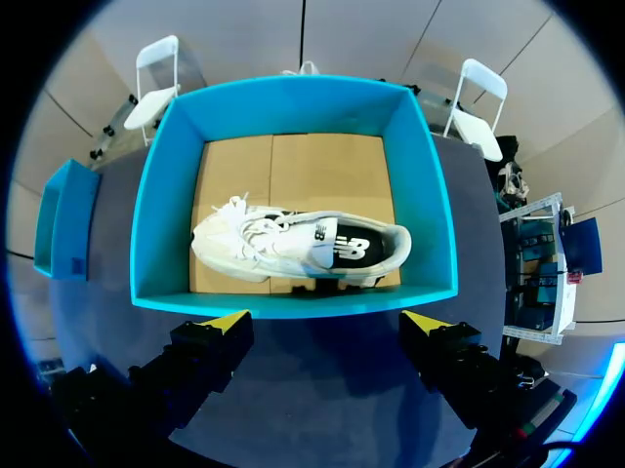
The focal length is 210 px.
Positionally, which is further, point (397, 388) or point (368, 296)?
point (397, 388)

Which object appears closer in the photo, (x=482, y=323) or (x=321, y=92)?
(x=321, y=92)

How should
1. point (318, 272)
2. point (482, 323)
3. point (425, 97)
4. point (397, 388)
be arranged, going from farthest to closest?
point (425, 97)
point (482, 323)
point (397, 388)
point (318, 272)

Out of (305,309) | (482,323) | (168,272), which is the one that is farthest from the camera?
(482,323)

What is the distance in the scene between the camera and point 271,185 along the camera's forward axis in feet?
1.071

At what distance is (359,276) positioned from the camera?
23.0 centimetres

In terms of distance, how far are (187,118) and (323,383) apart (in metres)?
0.504

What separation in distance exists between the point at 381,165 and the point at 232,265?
300 mm

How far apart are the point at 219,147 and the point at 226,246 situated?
22.0 centimetres

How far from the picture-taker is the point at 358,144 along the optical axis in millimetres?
355

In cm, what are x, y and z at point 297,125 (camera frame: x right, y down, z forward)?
(-5.1, -20.3, 32.2)

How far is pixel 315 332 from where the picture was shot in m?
0.300

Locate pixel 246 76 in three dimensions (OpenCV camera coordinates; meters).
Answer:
(-0.575, -1.179, 1.051)

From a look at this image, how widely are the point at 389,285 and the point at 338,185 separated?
0.185 m

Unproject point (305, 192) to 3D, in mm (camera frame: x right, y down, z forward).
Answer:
(-35, -78, 331)

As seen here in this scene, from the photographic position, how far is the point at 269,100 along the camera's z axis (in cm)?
25.5

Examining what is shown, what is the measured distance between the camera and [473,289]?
34.1 centimetres

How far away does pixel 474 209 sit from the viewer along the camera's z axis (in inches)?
14.73

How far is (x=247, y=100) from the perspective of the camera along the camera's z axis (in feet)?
0.806

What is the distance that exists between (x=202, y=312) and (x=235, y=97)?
29.2 cm

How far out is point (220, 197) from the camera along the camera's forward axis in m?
0.314

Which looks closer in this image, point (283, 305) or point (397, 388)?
point (283, 305)

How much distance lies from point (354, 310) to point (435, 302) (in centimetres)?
23.8
